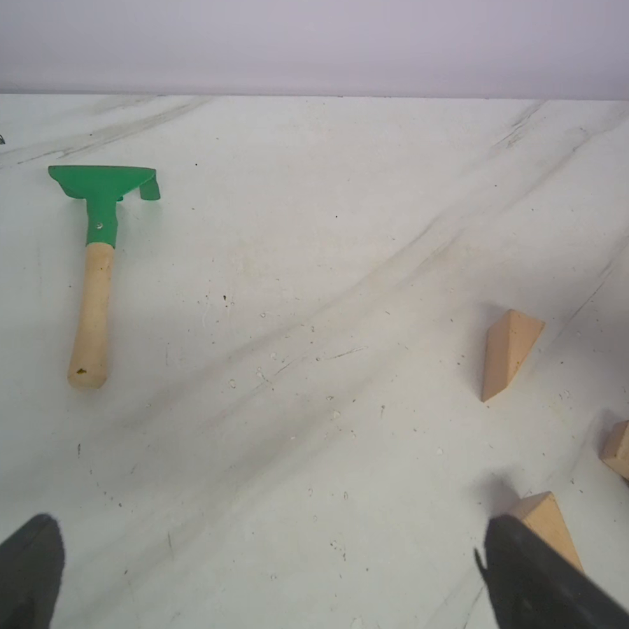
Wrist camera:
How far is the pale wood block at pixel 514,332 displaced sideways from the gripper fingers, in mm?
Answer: Best guess: 161 millimeters right.
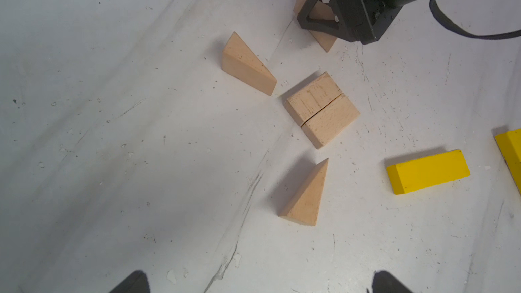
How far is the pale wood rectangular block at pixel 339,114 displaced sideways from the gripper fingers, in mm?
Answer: Best guess: 81 millimeters right.
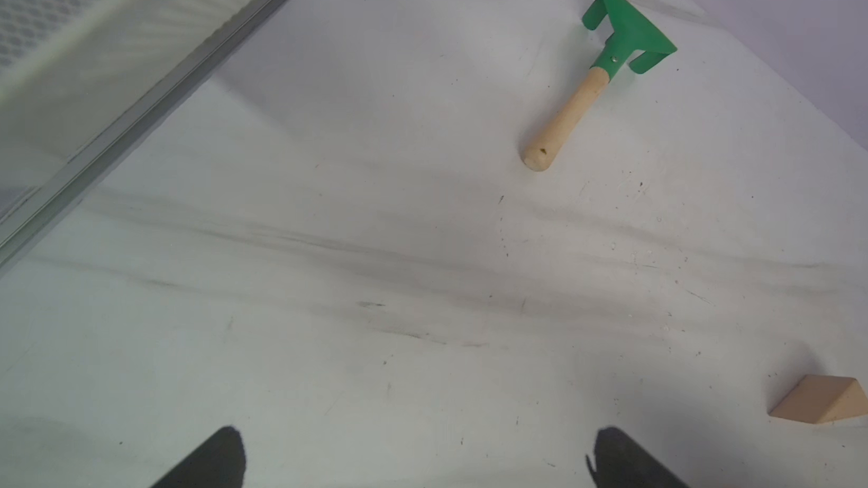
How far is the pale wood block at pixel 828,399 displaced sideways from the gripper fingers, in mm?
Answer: Best guess: 301 millimeters right.
